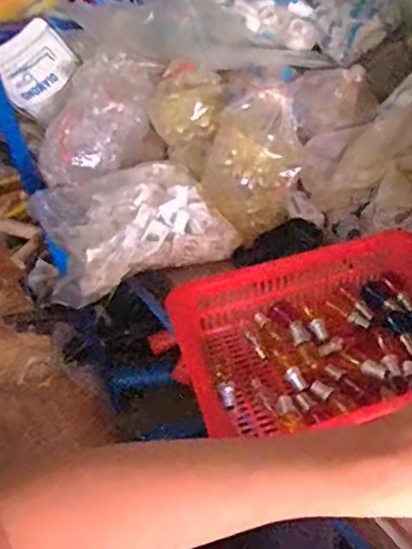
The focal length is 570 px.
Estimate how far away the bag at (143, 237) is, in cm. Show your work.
Endpoints: (52, 292), (240, 241)
Real size ≈ 23.7 cm
Size in pixels = √((240 - 52)² + (292 - 241)²) = 195 px
Distance from the camera = focal length · real size / size in pixels = 570 · 23.7 / 195 = 69.3 cm
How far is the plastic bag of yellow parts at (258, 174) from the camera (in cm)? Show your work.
Endpoints: (283, 88), (240, 237)
Real size ≈ 18.6 cm
Size in pixels = √((283 - 240)² + (237 - 88)²) = 155 px
Distance from the camera = focal length · real size / size in pixels = 570 · 18.6 / 155 = 68.4 cm
